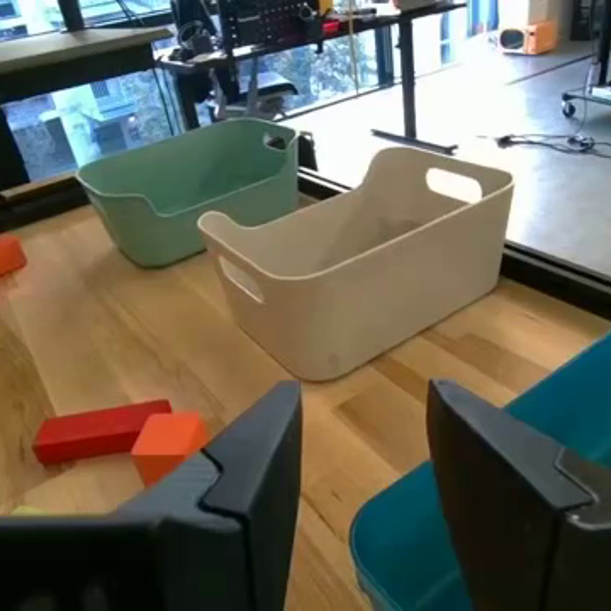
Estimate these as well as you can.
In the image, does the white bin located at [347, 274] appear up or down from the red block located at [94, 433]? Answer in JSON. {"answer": "up"}
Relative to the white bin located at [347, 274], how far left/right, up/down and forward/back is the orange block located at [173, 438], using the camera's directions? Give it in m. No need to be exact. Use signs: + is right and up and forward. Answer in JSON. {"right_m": -0.09, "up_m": -0.09, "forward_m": -0.03}
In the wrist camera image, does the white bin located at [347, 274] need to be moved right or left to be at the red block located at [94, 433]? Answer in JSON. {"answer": "left"}
